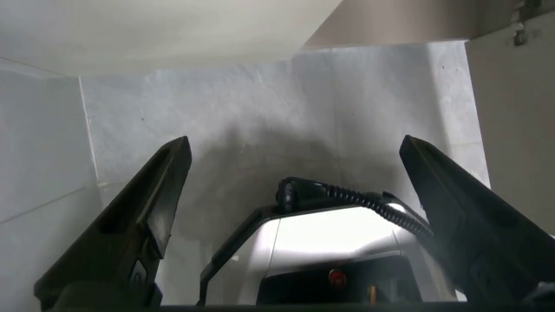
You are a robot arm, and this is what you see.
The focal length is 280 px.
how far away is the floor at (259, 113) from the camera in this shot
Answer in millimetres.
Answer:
611
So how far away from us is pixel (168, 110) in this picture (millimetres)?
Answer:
577
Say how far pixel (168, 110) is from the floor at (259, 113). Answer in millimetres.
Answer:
188
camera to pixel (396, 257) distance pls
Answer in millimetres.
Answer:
473
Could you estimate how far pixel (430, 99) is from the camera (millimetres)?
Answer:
667
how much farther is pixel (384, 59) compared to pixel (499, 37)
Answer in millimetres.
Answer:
128
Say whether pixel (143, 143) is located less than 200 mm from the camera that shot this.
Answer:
no
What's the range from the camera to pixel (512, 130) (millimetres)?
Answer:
526
